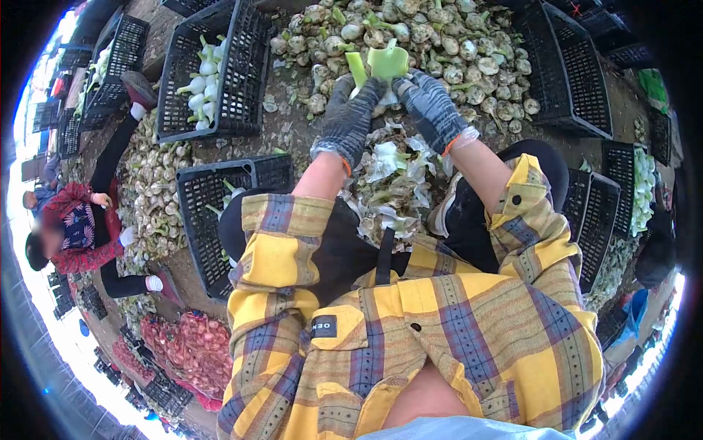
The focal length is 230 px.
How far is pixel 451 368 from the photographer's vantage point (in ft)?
0.464

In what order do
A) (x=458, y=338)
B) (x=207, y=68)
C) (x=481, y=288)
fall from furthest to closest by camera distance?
(x=207, y=68) → (x=481, y=288) → (x=458, y=338)

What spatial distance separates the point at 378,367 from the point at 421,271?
194 mm

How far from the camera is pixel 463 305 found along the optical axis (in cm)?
21.7

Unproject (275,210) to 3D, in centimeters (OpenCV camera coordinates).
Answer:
(-8.8, -0.9, 26.4)

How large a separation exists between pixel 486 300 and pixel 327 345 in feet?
0.581

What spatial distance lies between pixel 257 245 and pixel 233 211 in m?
0.089

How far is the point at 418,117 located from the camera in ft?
0.744

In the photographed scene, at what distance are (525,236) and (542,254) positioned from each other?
0.041 metres

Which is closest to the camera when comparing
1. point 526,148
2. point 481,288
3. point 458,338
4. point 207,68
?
point 458,338

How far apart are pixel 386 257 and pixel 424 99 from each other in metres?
0.267

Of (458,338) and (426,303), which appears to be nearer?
(458,338)

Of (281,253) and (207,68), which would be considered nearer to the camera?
(281,253)

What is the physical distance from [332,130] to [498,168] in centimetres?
21.1

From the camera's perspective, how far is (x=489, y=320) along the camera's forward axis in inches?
7.04

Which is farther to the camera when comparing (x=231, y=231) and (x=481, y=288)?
(x=231, y=231)

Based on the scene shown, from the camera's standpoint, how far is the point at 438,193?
661 mm

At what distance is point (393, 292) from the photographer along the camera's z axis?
0.276 metres

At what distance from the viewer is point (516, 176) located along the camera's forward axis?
0.210m

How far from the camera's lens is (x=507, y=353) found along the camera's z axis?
5.33 inches

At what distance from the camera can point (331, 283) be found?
39.9 cm

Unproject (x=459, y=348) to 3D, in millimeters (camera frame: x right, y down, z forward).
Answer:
(113, 132, 178)

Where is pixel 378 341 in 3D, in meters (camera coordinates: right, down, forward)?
(0.034, 0.134, 0.214)
